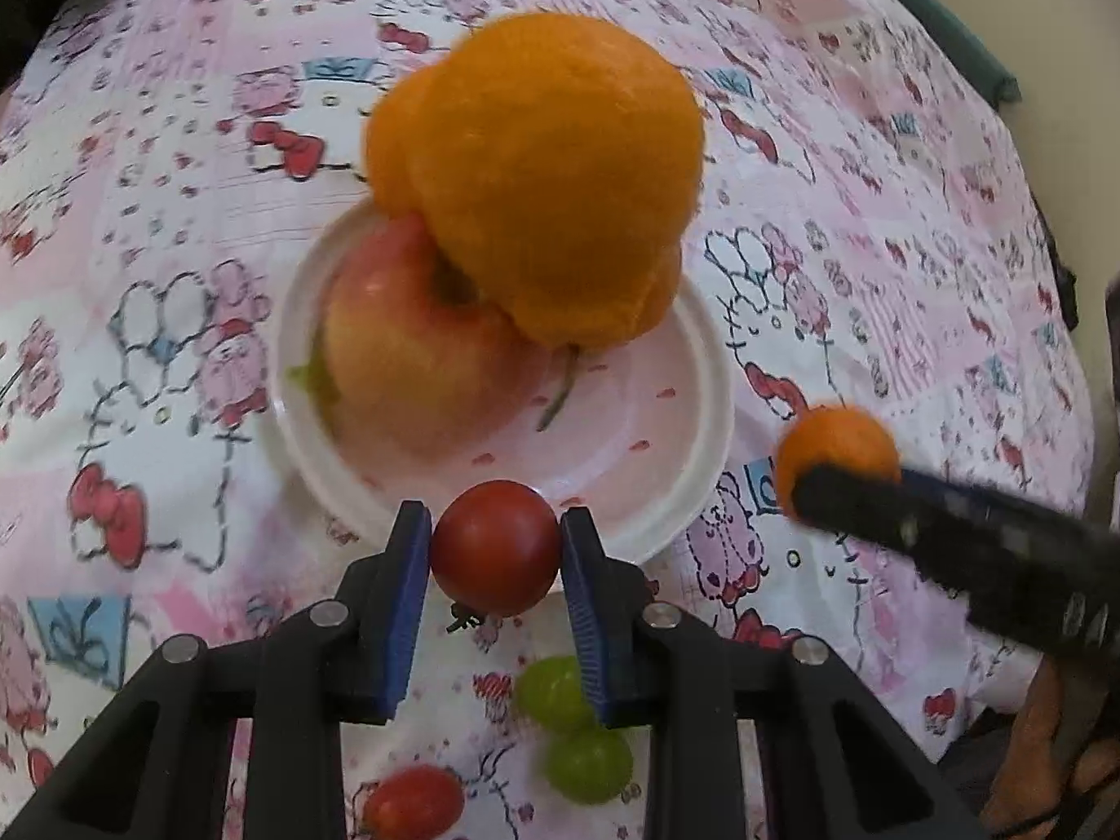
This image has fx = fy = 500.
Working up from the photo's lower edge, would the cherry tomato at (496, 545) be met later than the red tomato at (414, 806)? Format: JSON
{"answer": "yes"}

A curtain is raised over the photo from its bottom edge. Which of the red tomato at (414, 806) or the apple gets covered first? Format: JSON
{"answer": "the red tomato"}

